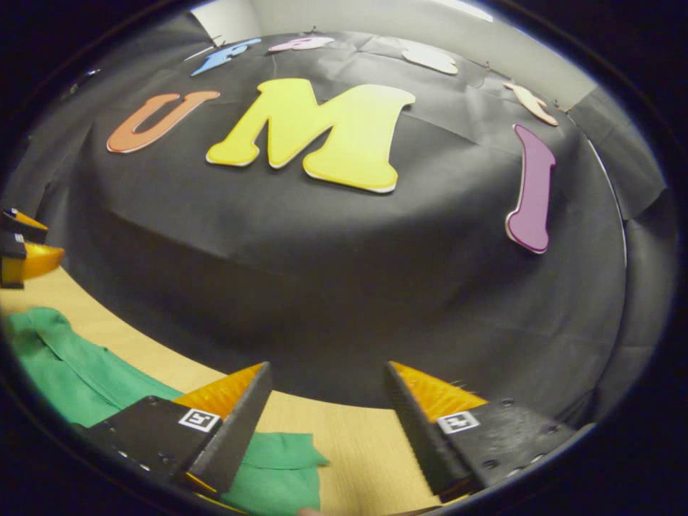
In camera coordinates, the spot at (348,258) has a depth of 11.8 in.
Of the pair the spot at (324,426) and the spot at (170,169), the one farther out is the spot at (170,169).
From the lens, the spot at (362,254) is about 11.8 in away.
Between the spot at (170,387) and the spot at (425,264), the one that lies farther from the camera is the spot at (425,264).
